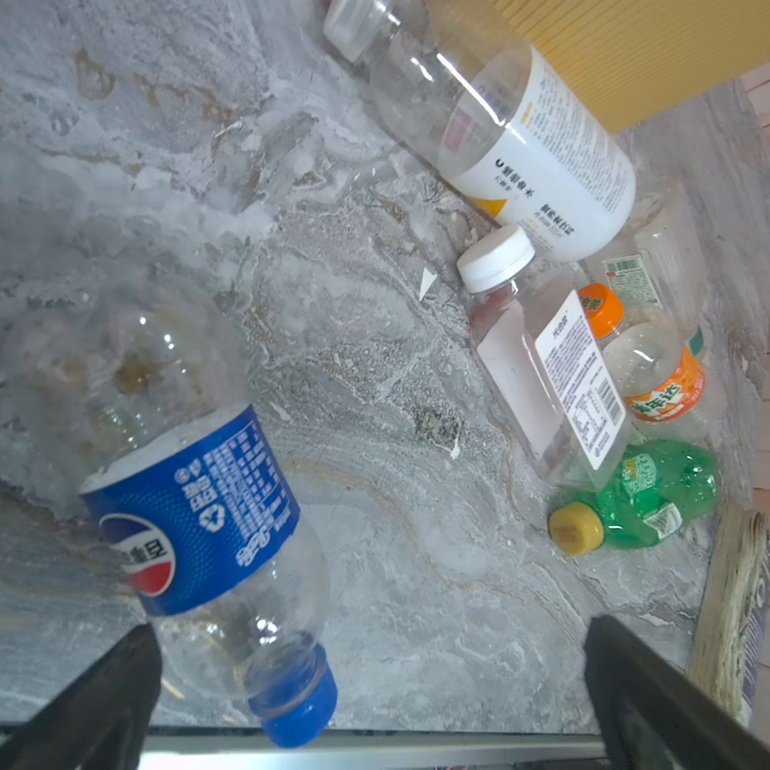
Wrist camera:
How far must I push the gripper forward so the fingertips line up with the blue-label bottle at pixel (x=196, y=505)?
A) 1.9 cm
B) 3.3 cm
B
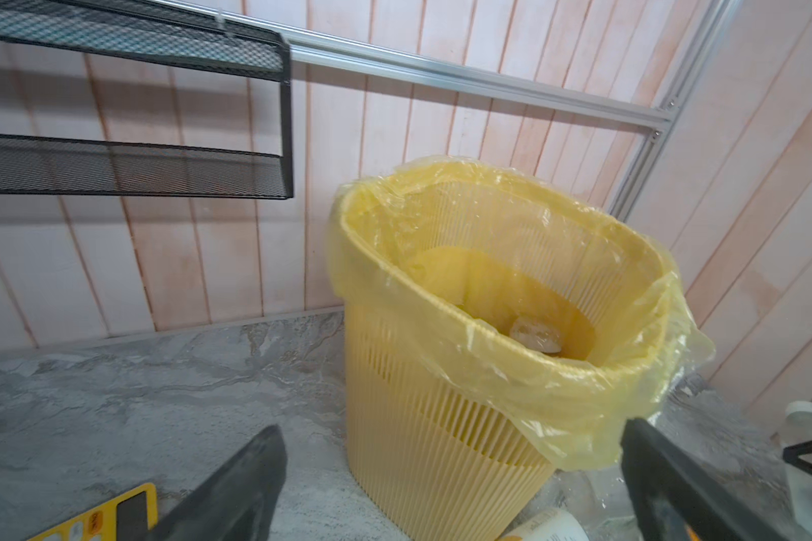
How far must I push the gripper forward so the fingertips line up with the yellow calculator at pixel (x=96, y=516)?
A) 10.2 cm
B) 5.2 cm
A
